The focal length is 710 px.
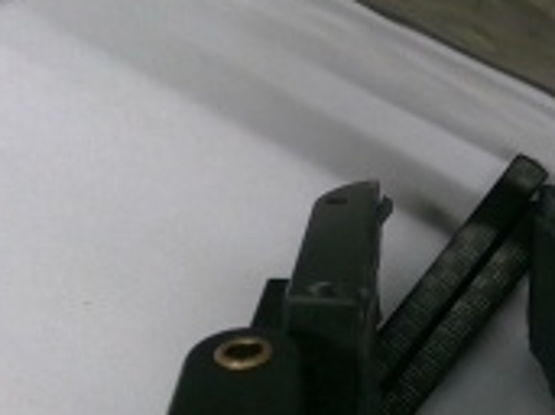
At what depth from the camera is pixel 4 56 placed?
130 mm

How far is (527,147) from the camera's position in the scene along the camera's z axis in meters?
0.115

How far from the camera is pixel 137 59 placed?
0.416ft

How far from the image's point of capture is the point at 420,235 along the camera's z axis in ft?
0.370

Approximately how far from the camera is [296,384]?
64mm

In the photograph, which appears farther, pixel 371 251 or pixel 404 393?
pixel 404 393

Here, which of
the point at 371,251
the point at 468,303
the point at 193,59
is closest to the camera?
the point at 371,251

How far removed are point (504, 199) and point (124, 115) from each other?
0.213ft

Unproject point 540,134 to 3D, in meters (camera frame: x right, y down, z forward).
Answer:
(0.045, -0.012, 0.115)

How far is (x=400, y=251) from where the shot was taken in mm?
113

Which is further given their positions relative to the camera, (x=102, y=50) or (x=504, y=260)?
(x=102, y=50)

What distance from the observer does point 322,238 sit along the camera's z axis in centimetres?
8.0

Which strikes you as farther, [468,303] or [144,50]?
[144,50]

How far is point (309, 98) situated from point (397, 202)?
24 millimetres

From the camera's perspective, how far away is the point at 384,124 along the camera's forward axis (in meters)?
0.119

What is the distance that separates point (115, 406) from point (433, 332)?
0.049m

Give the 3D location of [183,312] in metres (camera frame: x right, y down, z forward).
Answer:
(-0.014, 0.016, 0.113)

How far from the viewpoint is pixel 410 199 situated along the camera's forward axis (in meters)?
0.115

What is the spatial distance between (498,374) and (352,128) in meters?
0.047

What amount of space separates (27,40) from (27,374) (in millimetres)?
57

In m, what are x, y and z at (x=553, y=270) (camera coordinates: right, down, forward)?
(0.032, 0.007, 0.079)

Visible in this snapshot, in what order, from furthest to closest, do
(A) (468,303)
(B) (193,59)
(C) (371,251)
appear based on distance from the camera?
(B) (193,59) > (A) (468,303) > (C) (371,251)

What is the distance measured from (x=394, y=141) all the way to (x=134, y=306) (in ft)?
0.162
